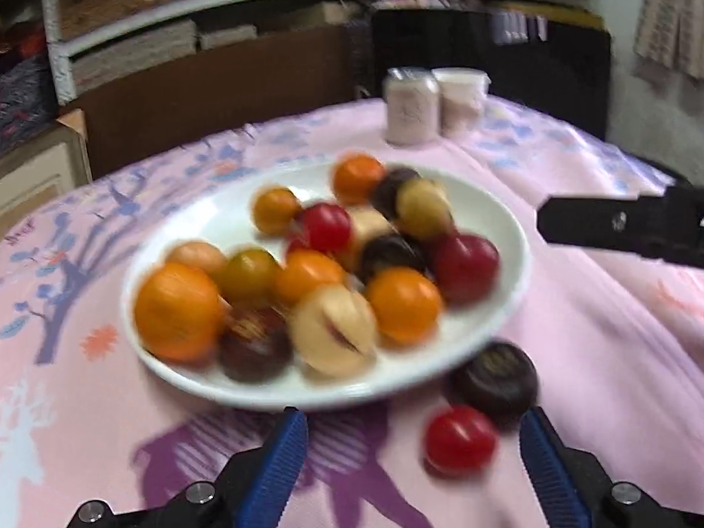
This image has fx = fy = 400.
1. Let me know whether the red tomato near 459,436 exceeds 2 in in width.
no
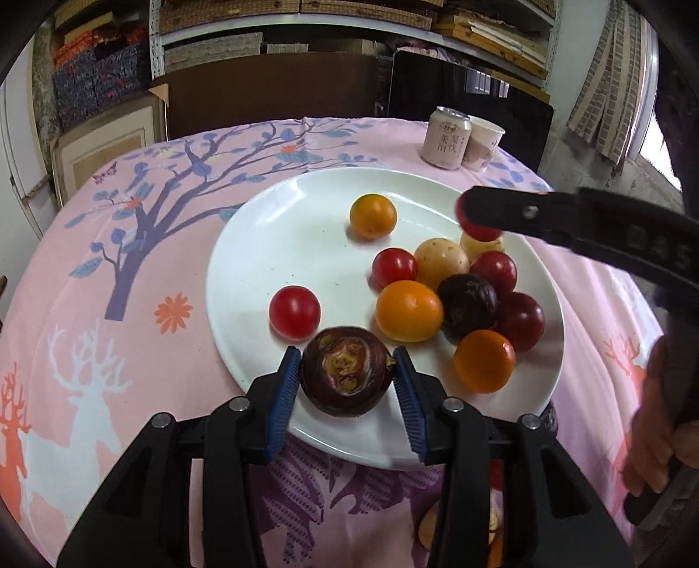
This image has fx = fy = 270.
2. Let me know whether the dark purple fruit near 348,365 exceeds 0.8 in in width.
yes
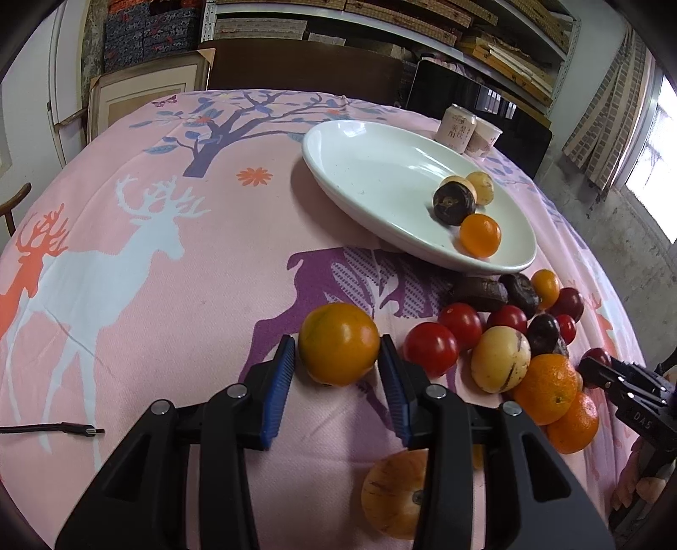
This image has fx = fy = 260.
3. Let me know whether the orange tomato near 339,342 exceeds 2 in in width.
no
